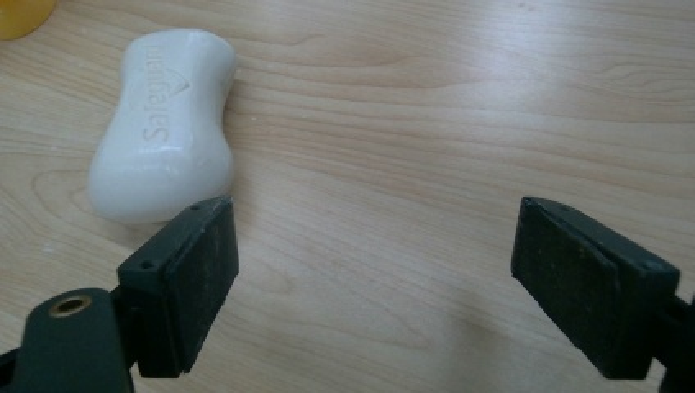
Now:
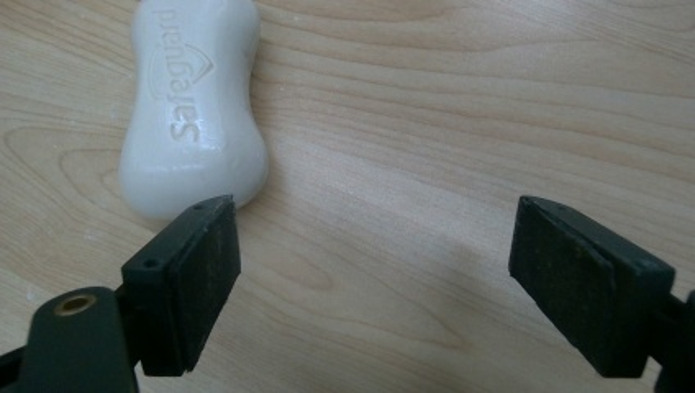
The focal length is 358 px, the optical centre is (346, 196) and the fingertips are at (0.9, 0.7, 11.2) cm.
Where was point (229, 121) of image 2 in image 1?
[198, 128]
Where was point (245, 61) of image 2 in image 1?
[219, 88]
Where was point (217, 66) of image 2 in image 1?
[193, 86]
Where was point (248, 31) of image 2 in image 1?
[224, 66]
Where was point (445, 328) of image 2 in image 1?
[408, 328]
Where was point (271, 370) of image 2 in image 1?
[221, 379]
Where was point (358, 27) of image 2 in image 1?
[324, 71]
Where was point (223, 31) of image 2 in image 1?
[202, 62]
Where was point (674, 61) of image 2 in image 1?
[593, 94]
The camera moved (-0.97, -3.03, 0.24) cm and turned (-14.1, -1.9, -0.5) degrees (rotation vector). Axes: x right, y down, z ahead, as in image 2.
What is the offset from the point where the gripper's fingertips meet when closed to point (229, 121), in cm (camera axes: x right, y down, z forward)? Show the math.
Match in image 1: (198, 128)
Lens distortion: small
Corrected for the turn = (198, 128) rotated by (14.1, 1.9, 0.5) degrees = (201, 30)
Shift in y = 30 − 121 = -91 px
Pixels from centre = 30 − 196 = -166 px
Depth = (focal length × move down − pixels from centre × move ahead) / shift = (358 × (-3.03) − (-166) × 0.24) / (-91) = (-1084.74 − (-39.84)) / (-91) = -1044.9 / (-91) = 11.5 cm
Right of the camera = (x − centre x) × depth / focal length = (229 − 346) × 11.5 / 358 = -3.8 cm
Down from the camera = (y − centre y) × depth / focal length = (121 − 196) × 11.5 / 358 = -2.4 cm
Offset = (right, down, depth) − fingertips = (-3.8, -2.4, 11.5) − (0.9, 0.7, 11.2) = (-4.7, -3.1, 0.3) cm
Would the fingertips close on that exact spot? no
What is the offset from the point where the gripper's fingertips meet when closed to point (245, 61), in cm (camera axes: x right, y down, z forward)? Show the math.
Match in image 1: (219, 88)
Lens distortion: small
Corrected for the turn = (219, 88) rotated by (14.1, 1.9, 0.5) degrees = (220, -17)
Shift in y = -17 − 61 = -78 px
Pixels from centre = -17 − 196 = -213 px
Depth = (focal length × move down − pixels from centre × move ahead) / shift = (358 × (-3.03) − (-213) × 0.24) / (-78) = (-1084.74 − (-51.12)) / (-78) = -1033.62 / (-78) = 13.3 cm
Right of the camera = (x − centre x) × depth / focal length = (245 − 346) × 13.3 / 358 = -3.8 cm
Down from the camera = (y − centre y) × depth / focal length = (61 − 196) × 13.3 / 358 = -5.0 cm
Offset = (right, down, depth) − fingertips = (-3.8, -5.0, 13.3) − (0.9, 0.7, 11.2) = (-4.7, -5.7, 2.1) cm
Would the fingertips close on that exact spot? no
